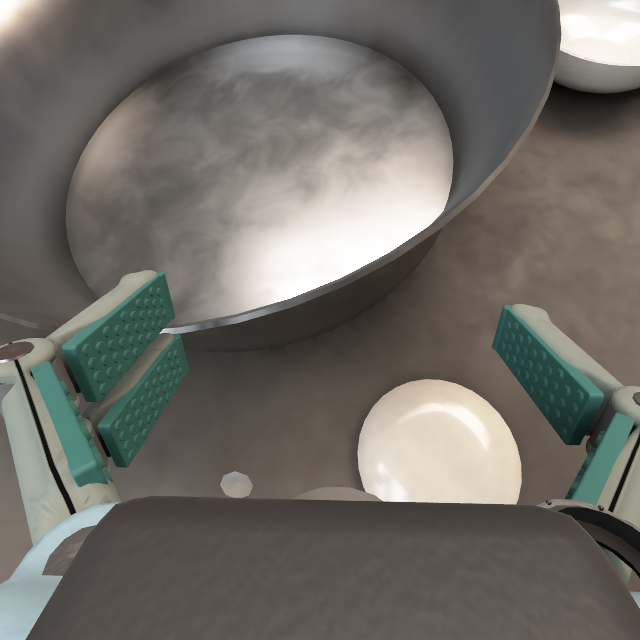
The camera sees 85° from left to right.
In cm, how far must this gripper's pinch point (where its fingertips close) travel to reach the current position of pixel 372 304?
16.4

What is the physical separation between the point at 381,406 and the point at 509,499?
0.10 m

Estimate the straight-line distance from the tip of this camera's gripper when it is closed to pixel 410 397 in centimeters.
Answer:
14.6

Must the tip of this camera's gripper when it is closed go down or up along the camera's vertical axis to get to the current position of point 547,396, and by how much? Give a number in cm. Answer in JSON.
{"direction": "down", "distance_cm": 2.0}

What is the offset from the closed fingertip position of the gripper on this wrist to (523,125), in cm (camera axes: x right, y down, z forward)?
(10.4, -10.6, 5.5)

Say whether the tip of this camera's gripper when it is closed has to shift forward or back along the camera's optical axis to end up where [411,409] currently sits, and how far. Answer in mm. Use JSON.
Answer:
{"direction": "forward", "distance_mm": 117}

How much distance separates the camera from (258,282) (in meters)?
0.31

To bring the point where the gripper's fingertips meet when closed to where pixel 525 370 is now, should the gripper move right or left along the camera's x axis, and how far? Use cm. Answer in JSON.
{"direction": "right", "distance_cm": 6.0}

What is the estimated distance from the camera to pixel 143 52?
41.8 cm

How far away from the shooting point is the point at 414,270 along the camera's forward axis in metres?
0.31

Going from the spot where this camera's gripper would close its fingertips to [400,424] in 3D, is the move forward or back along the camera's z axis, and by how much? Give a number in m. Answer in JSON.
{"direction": "forward", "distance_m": 0.113}

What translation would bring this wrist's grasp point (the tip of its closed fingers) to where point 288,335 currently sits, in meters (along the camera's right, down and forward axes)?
(-0.030, 0.010, 0.136)

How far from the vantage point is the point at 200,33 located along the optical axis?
16.99 inches

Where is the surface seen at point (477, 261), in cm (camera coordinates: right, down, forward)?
(13.7, -5.1, 30.3)

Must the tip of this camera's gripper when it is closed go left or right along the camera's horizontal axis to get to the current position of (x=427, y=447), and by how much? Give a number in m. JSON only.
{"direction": "right", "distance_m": 0.067}

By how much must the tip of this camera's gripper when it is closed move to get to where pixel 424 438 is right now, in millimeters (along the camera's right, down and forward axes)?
(66, 79, 107)

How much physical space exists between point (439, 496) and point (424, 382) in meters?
0.08

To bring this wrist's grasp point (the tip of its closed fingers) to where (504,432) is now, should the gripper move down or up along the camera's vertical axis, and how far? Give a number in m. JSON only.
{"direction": "down", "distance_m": 0.075}

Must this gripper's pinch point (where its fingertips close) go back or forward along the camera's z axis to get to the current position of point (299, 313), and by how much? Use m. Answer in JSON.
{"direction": "forward", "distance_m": 0.078}

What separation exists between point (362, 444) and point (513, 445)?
4.02 inches
